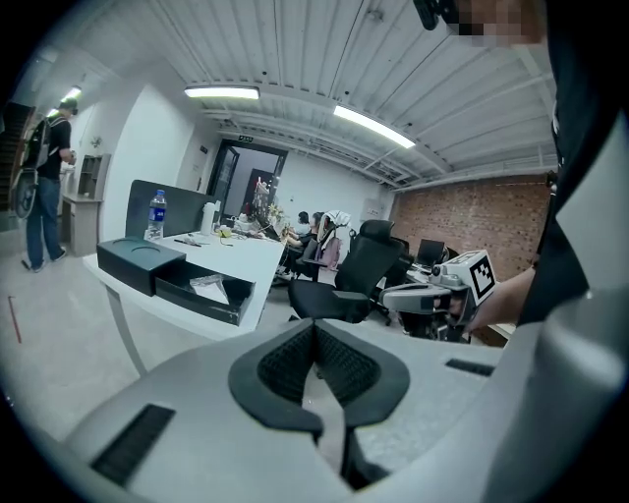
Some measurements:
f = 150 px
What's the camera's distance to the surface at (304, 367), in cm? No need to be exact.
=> That's 8 cm.
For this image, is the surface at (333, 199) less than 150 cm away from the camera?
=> no
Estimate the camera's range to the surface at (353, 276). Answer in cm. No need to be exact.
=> The surface at (353, 276) sits about 118 cm away.
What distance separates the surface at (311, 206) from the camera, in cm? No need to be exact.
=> It's roughly 383 cm from the lens.
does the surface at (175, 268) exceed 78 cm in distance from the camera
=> no
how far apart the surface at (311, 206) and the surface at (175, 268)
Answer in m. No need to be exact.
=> Just about 3.72 m.
